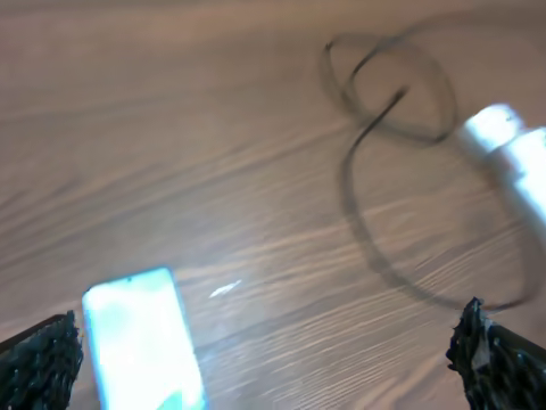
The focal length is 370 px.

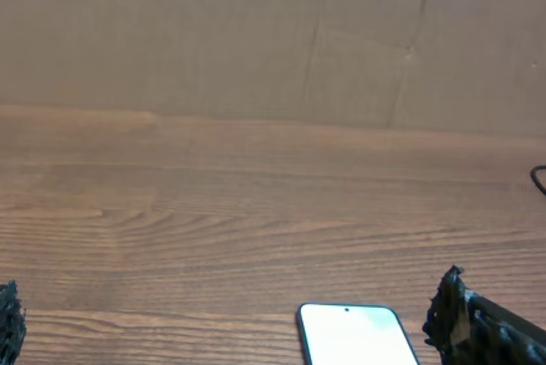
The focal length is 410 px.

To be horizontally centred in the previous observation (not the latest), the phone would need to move right.
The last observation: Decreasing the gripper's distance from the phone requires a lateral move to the right.
